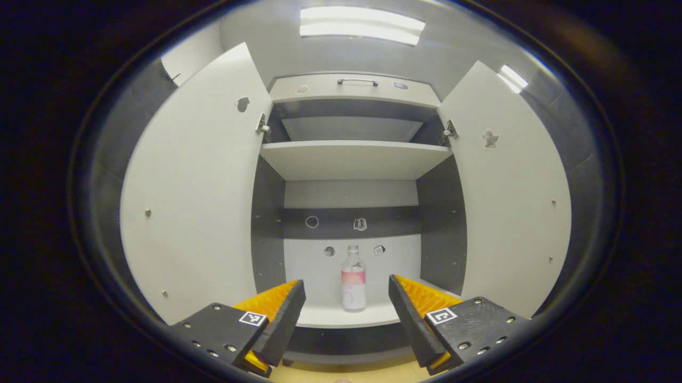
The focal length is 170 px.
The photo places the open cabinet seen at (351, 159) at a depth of 45 cm.
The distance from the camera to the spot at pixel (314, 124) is 54 cm.
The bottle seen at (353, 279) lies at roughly 39 cm from the camera.
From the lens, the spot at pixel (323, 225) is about 57 cm away.
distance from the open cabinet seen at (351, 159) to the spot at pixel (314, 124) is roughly 23 cm
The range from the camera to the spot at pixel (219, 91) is 17 cm.
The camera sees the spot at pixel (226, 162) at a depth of 24 cm.
